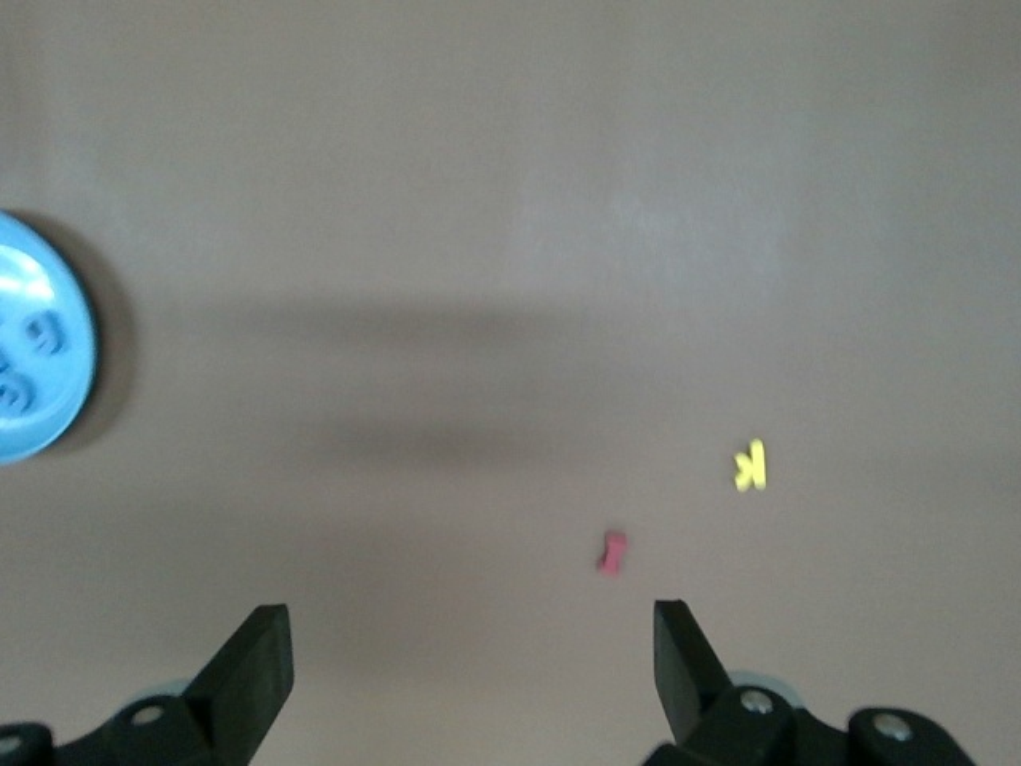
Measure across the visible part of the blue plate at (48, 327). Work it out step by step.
Physical size ≈ 15.3 cm
Edges: (48, 244), (48, 444)
Size in the image = 444 − 244 = 200 px
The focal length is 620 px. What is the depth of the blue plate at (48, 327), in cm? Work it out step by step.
Depth = focal length × physical size ÷ size in the image = 620 × 15.3 ÷ 200 = 47.4 cm
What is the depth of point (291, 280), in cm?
46.5
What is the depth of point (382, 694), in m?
0.52
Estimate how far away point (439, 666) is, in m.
0.51
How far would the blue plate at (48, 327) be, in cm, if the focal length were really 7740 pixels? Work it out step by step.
Depth = focal length × physical size ÷ size in the image = 7740 × 15.3 ÷ 200 = 592.1 cm
